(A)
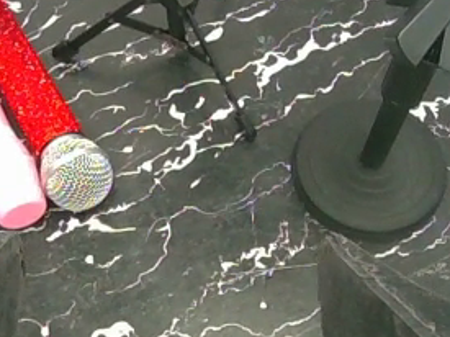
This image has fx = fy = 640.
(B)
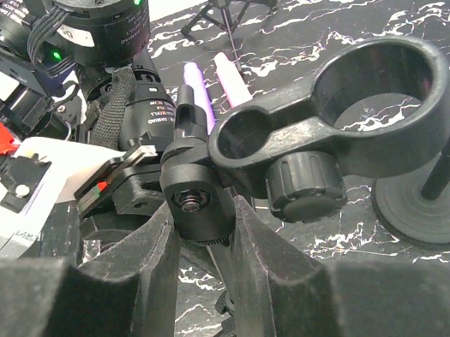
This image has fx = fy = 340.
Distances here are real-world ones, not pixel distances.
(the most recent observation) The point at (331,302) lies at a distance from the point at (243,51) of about 57.5 cm.
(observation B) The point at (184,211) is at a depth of 10.3 cm.
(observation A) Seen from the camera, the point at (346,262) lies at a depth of 12.8 cm.
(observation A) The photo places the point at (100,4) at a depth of 55.3 cm.
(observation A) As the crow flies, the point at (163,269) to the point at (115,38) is 20.6 cm.
